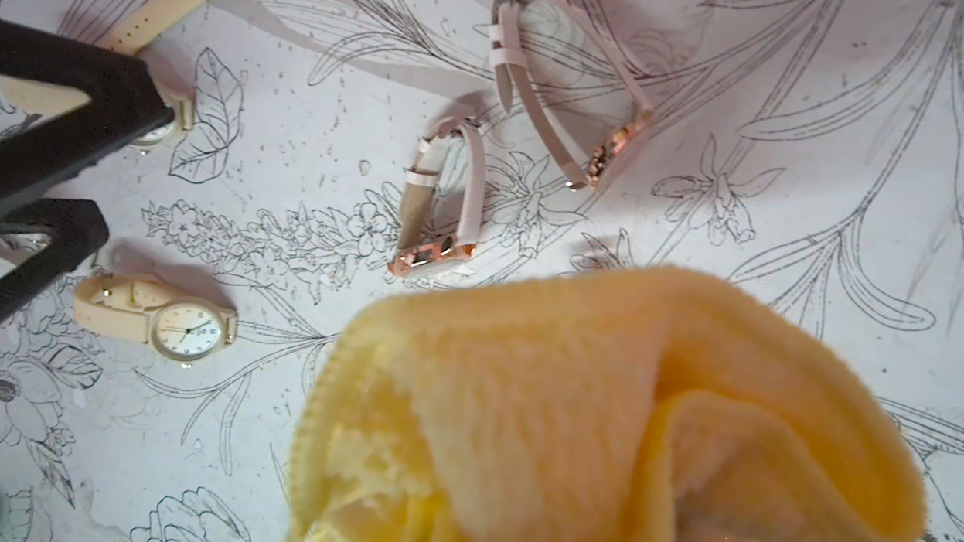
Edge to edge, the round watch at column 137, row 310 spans 3 centimetres.
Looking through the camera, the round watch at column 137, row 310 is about 25 centimetres away.
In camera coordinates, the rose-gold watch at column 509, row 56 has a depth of 19 centimetres.
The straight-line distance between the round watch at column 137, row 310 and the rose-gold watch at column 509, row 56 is 22 centimetres.
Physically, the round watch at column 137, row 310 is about 8 centimetres in length.
